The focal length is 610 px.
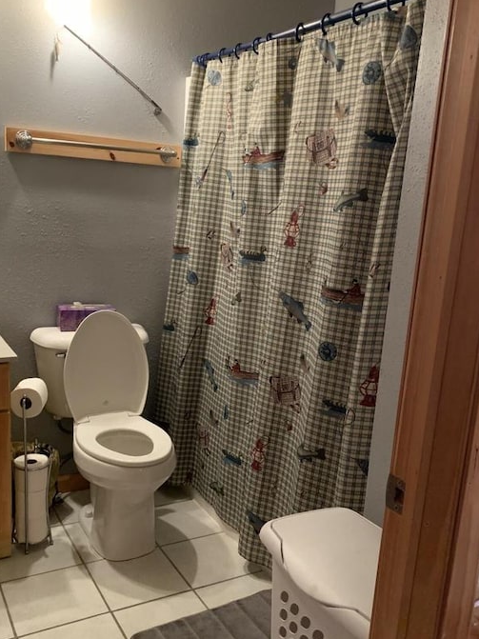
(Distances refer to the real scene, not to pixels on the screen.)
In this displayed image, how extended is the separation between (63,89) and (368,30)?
1.32 m

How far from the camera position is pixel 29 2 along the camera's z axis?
7.97 feet

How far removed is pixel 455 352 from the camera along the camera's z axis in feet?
2.88

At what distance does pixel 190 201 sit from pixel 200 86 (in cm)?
51

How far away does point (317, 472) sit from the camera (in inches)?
82.6

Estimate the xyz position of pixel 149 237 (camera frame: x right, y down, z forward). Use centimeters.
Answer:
(-43, -39, 288)

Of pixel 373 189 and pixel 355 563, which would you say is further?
pixel 373 189

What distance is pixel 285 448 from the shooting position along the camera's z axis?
228 centimetres

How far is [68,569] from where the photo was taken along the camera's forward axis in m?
2.30

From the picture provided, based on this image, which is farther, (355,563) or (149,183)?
(149,183)

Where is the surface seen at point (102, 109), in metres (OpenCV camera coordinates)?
(-0.60, -0.91, 2.66)

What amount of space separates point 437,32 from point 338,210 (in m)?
0.76

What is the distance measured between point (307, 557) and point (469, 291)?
2.69ft

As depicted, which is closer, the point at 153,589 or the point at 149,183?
the point at 153,589

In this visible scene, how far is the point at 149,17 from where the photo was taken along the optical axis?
106 inches

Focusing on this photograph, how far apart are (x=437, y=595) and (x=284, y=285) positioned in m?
1.37

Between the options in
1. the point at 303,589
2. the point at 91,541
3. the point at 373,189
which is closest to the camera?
the point at 303,589

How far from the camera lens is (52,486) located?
268 cm

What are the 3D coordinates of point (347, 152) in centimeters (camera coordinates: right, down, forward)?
(34, -53, 195)

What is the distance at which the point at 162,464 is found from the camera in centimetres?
229

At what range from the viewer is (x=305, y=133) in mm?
2137

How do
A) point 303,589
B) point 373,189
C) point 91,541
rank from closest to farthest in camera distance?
point 303,589
point 373,189
point 91,541

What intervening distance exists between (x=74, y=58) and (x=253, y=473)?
1.86 meters
